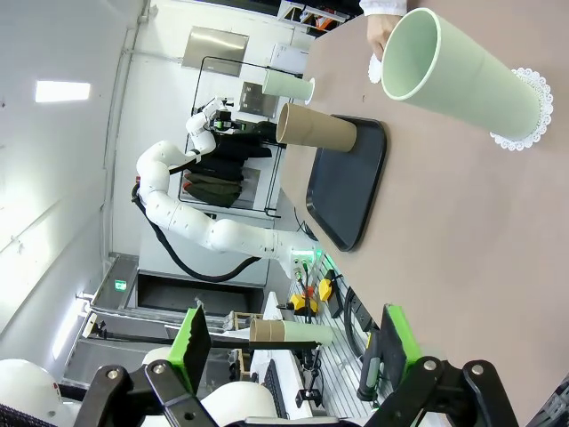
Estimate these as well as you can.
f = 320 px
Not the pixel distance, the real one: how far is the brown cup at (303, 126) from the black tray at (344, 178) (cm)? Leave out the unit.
15.2

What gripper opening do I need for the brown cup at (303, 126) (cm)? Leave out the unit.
7.0

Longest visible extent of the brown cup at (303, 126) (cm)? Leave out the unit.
16.8

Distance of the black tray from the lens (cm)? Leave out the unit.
69.7

